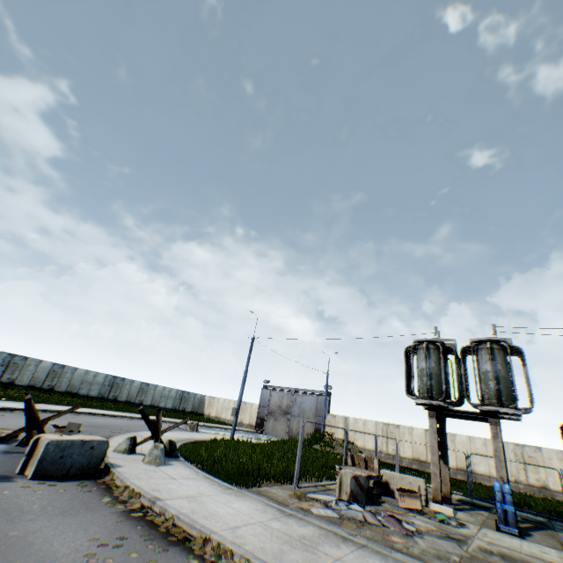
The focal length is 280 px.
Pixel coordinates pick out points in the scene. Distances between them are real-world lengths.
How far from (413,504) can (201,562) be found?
8604 mm

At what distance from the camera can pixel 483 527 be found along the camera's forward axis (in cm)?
936

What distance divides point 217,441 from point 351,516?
1188 centimetres

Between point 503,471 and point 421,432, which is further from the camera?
point 421,432

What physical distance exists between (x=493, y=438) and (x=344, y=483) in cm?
607

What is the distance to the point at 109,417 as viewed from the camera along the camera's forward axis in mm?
23047

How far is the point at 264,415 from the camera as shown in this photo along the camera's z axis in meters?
39.6

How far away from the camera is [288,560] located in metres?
4.69

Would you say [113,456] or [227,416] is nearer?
[113,456]

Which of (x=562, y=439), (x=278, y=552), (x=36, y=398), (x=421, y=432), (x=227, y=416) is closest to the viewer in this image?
(x=278, y=552)

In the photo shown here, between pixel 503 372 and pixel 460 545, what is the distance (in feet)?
22.6

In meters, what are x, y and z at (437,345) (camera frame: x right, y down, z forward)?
(7.37, 3.01, 13.28)

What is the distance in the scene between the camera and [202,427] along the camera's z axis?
30.9 metres

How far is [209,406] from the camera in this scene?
46312mm

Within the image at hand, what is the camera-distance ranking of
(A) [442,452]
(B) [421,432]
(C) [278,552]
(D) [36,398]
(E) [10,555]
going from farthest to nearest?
(B) [421,432], (D) [36,398], (A) [442,452], (C) [278,552], (E) [10,555]

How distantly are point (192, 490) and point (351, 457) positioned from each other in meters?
7.31

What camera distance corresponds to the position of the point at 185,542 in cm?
509

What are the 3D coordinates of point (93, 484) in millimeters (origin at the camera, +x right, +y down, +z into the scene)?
(-4769, 5149, 7148)

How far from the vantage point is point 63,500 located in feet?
19.3

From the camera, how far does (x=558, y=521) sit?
43.2 ft

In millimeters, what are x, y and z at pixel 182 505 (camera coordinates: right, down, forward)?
(-2199, 4974, 6254)

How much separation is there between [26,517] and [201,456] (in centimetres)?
781

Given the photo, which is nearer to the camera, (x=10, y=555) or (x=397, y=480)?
(x=10, y=555)
